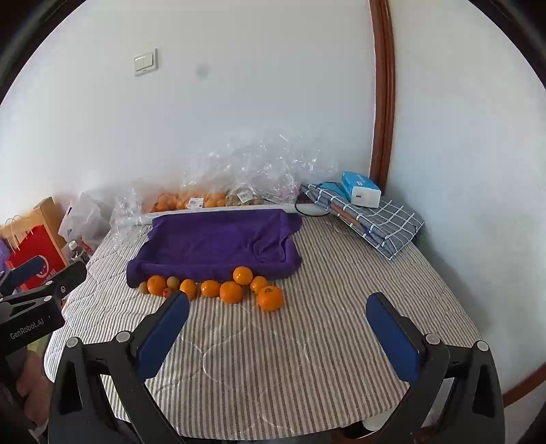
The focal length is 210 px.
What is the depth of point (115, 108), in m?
0.469
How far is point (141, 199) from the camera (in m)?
0.500
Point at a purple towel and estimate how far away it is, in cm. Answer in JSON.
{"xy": [200, 247], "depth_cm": 46.6}
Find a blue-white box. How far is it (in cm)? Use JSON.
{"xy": [362, 193], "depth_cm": 53.8}
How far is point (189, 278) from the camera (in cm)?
37.9
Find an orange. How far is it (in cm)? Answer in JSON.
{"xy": [270, 298], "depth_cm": 32.2}
